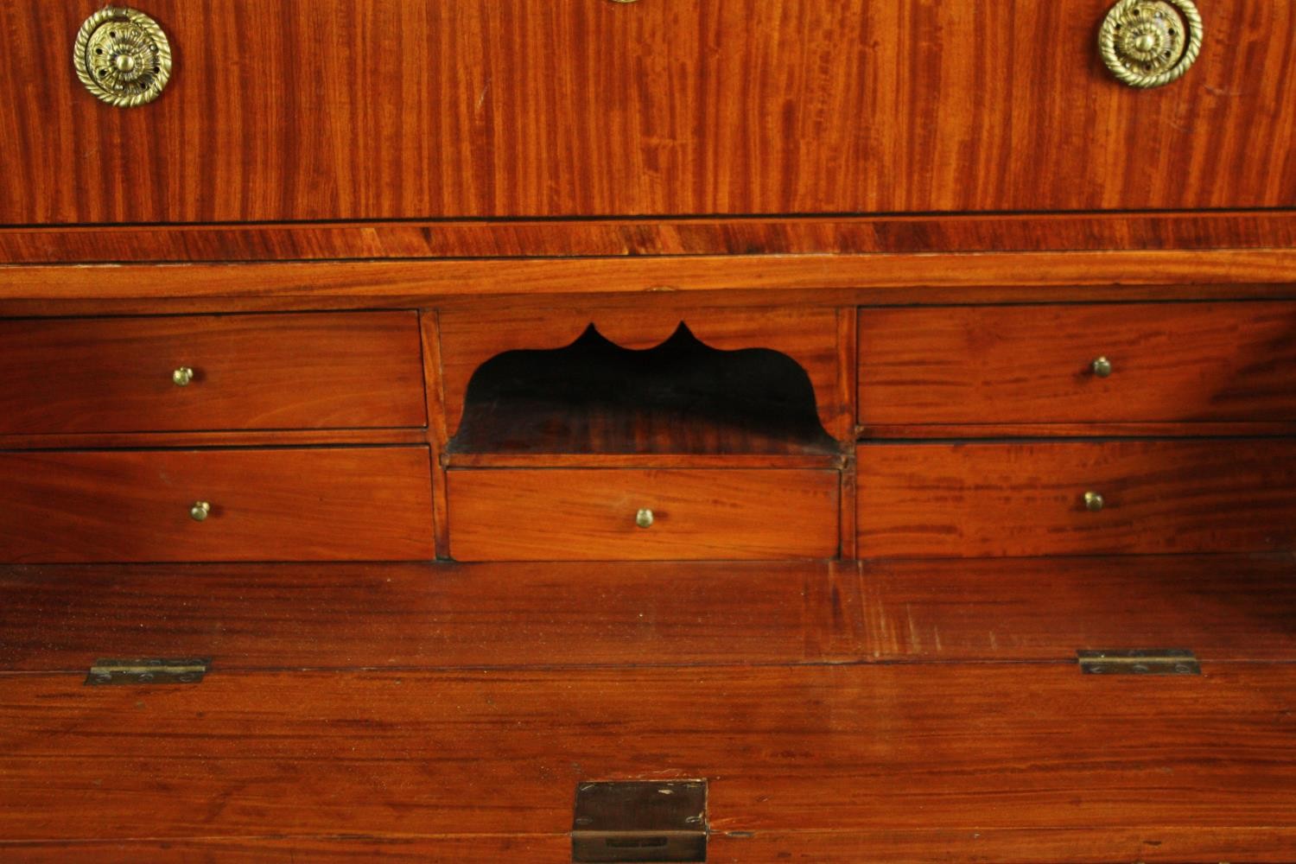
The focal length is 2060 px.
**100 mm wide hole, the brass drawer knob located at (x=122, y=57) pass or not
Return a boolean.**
true

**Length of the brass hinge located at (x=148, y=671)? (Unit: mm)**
around 69 mm

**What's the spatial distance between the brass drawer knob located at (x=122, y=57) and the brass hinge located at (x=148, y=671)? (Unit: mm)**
around 349 mm

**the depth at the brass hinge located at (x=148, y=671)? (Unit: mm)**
around 1181 mm

